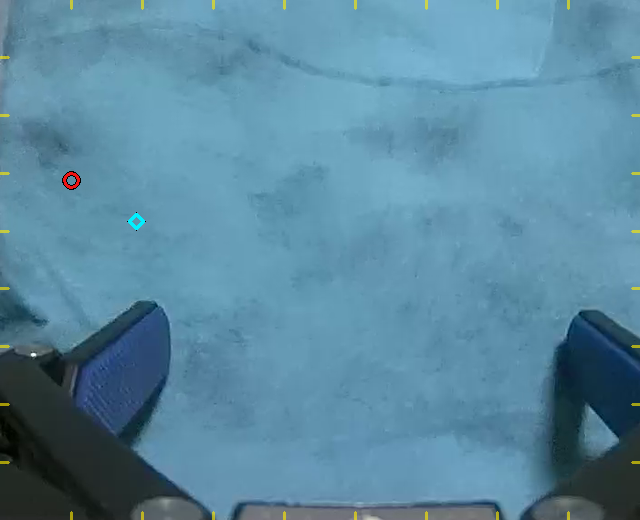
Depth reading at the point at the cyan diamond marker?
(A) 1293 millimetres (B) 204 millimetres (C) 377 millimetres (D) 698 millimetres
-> B
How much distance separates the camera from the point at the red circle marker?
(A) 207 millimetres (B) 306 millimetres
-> A
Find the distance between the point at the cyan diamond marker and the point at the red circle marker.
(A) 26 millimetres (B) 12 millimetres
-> A
